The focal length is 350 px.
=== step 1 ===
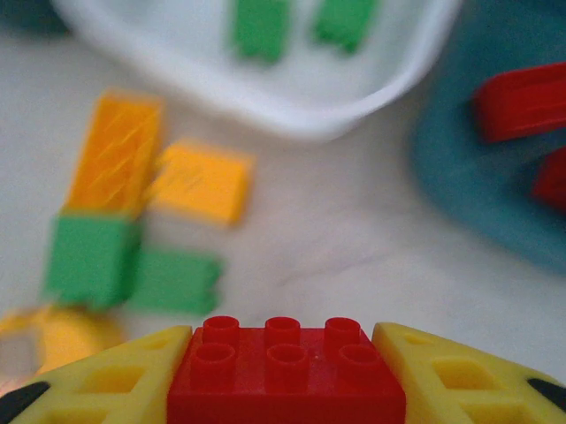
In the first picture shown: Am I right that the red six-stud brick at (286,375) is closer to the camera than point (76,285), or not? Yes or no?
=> Yes.
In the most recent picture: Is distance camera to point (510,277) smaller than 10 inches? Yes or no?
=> Yes.
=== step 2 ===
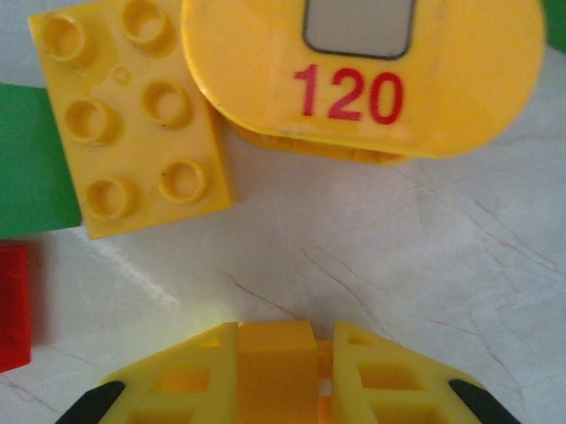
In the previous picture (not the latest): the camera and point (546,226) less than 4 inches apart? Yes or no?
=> No.
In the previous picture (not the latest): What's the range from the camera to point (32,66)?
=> 7.9 inches.
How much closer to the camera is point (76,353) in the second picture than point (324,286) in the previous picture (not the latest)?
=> 3.5 inches.
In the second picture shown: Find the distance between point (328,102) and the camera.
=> 2.4 inches.
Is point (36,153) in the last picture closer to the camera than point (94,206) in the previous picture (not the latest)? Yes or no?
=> Yes.
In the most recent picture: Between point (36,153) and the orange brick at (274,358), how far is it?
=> 2.7 inches.
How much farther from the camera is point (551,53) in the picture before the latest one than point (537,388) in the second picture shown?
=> 4.3 inches.
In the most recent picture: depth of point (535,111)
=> 3.6 inches.
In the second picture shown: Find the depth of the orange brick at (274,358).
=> 3.0 inches.
